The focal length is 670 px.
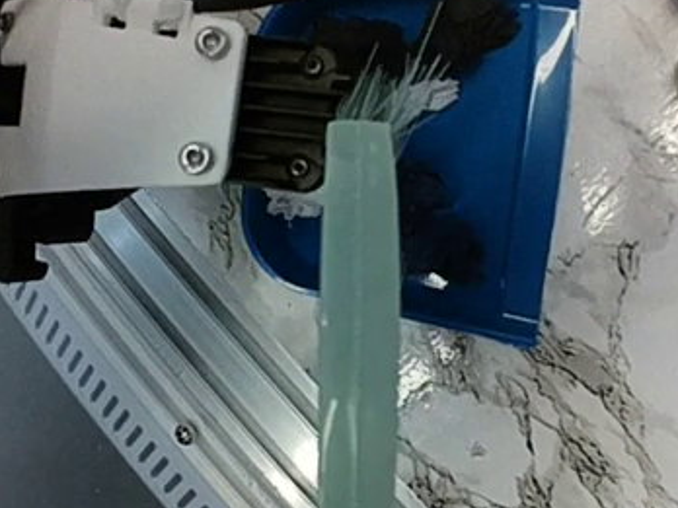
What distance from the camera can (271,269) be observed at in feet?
0.805

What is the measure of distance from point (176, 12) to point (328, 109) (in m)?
0.040

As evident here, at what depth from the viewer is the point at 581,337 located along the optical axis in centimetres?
22.9

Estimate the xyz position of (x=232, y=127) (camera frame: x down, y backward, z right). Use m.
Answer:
(-0.027, -0.141, -0.022)

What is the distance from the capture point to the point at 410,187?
0.789 feet

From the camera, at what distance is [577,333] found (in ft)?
0.752

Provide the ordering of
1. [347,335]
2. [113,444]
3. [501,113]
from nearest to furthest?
[347,335] → [501,113] → [113,444]

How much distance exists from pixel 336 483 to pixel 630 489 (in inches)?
7.75

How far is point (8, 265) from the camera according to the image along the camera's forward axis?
6.60 inches

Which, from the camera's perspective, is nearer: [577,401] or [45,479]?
[577,401]

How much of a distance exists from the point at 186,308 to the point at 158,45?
18.2cm

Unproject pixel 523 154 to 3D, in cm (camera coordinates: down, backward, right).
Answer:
(-3.5, -22.7, 6.4)

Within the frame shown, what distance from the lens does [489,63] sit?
0.744 ft

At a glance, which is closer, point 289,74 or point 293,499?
point 289,74

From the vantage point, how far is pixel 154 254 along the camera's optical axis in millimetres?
307

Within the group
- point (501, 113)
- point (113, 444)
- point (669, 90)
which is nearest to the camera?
point (669, 90)

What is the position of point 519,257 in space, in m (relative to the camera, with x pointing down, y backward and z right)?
(0.001, -0.233, 0.064)

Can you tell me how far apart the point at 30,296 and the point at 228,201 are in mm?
151

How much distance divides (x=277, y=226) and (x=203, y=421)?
0.365 feet

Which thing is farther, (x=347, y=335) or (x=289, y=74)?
(x=289, y=74)

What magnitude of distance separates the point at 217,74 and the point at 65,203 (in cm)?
6.8

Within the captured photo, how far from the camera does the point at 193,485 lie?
12.60 inches

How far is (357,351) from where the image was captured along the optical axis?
0.077 meters
